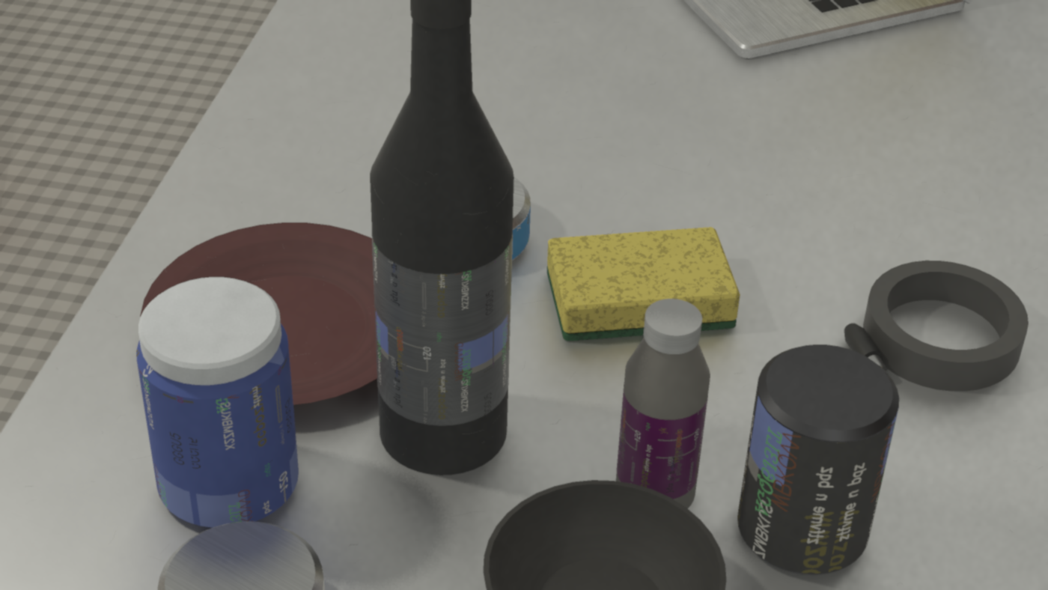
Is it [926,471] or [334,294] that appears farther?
[334,294]

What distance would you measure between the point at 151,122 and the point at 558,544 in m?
1.940

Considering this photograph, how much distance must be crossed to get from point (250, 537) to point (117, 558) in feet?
0.281

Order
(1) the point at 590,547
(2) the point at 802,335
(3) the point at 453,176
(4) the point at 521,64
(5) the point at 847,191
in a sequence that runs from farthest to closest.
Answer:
(4) the point at 521,64, (5) the point at 847,191, (2) the point at 802,335, (1) the point at 590,547, (3) the point at 453,176

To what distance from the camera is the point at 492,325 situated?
0.944m

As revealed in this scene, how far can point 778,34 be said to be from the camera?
1.363m

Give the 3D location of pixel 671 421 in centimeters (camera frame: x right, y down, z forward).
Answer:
(7.9, 6.8, 92.9)

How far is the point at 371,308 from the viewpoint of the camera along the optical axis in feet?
3.618

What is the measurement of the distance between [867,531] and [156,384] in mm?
390

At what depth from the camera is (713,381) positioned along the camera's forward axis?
106.8cm

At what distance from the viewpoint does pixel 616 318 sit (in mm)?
1086

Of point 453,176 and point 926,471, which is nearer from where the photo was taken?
point 453,176

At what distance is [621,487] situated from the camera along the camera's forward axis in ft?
3.114

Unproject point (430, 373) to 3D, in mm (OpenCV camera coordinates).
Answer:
(-51, 43, 950)

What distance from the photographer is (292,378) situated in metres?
1.054

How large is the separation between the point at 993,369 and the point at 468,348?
0.340 metres

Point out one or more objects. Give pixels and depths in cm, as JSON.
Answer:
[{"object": "plug", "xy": [862, 344], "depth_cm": 107.8}]

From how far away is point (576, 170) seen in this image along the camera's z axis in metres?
1.236
